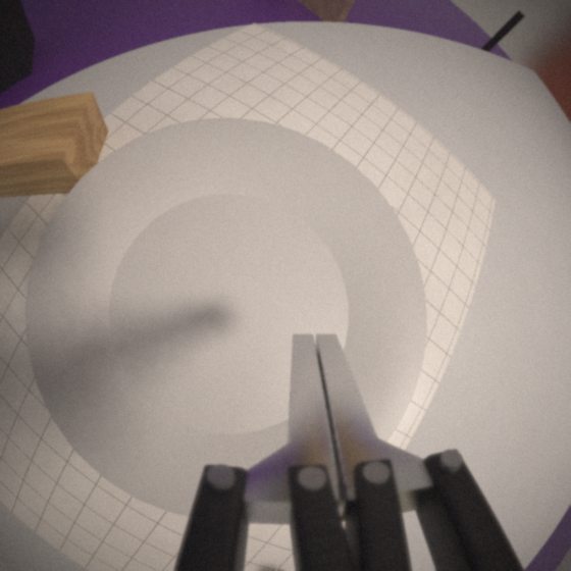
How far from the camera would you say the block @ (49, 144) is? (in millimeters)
98
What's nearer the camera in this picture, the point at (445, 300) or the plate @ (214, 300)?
plate @ (214, 300)
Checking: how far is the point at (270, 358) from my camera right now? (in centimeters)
14.0
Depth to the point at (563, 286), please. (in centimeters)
23.8
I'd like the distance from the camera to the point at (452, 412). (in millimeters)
166
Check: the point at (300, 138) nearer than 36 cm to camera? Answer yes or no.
yes
